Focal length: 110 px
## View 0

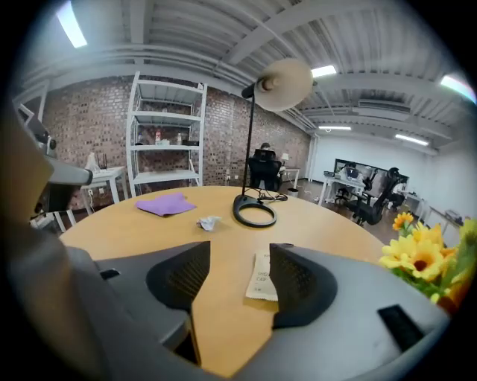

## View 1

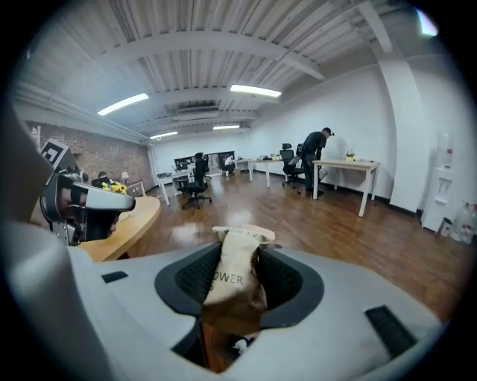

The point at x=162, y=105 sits 2.64 metres from the camera.
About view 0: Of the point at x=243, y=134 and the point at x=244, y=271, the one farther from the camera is the point at x=243, y=134.
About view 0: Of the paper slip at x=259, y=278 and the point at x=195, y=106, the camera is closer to the paper slip at x=259, y=278.
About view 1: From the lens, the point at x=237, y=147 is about 6.14 metres away.
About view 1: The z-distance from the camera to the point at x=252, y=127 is 5.23 metres.
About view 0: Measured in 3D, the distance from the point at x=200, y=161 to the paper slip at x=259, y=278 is 1.65 metres.
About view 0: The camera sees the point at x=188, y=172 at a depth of 1.77 metres.
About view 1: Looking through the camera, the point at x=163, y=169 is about 5.32 metres away.
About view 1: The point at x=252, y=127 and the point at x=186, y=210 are 5.00 metres apart.
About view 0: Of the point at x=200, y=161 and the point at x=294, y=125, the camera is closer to the point at x=200, y=161.
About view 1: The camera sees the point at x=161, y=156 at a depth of 5.11 metres.
